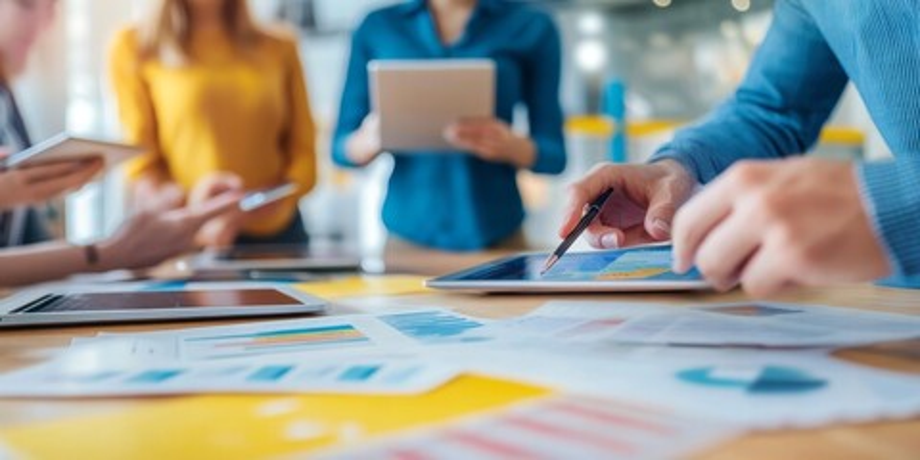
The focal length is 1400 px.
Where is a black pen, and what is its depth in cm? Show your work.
Position in the image: (577, 230)
Edges: (541, 275), (612, 188)
Apparent span = √((612 - 541)² + (275 - 188)²) = 112 px
True span ≈ 9.1 cm
Distance = focal length · true span / apparent span = 1400 · 9.1 / 112 = 113.8 cm
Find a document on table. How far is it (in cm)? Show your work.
Position in the image: (288, 336)
Edges: (73, 347), (483, 324)
Apparent span = √((483 - 73)² + (347 - 324)²) = 411 px
True span ≈ 28.8 cm
Distance = focal length · true span / apparent span = 1400 · 28.8 / 411 = 98.1 cm
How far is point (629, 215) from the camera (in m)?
1.197
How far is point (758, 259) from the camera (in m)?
0.860
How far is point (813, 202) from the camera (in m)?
0.838
